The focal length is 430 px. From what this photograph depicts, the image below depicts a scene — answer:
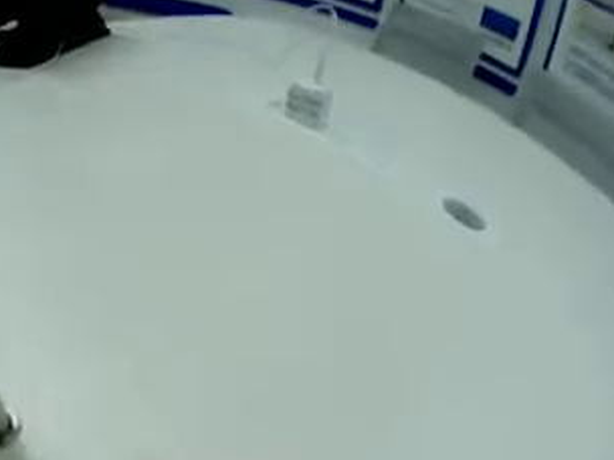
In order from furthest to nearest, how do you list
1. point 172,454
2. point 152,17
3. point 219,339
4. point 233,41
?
1. point 152,17
2. point 233,41
3. point 219,339
4. point 172,454

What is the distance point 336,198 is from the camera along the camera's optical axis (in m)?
0.300

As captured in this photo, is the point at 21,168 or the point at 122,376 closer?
the point at 122,376

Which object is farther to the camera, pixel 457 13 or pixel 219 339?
pixel 457 13

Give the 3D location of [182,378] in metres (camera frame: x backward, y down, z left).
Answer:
(-0.154, 0.058, 0.047)

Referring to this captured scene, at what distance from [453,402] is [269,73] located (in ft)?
1.506

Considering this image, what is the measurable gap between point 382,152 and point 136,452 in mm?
345

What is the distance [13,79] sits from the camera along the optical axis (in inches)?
14.84

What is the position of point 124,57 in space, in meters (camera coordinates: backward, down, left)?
(-0.485, -0.233, 0.217)

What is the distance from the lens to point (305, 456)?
14.3 cm

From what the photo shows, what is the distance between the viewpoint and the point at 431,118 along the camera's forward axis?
576mm

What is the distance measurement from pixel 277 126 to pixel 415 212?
0.486 ft

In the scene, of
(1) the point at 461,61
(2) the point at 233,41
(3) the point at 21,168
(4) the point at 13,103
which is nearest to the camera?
(3) the point at 21,168

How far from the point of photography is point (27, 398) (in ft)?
0.401

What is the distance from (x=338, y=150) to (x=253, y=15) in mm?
2449

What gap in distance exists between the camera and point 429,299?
0.242 meters

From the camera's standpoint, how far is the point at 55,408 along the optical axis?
0.124 meters

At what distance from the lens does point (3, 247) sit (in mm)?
179

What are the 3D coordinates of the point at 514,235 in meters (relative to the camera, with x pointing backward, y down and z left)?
(-0.359, -0.003, -0.193)

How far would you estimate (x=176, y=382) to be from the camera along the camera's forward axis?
0.495ft

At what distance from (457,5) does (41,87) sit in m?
1.919

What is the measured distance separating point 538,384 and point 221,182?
0.237m

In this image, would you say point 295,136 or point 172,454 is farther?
point 295,136
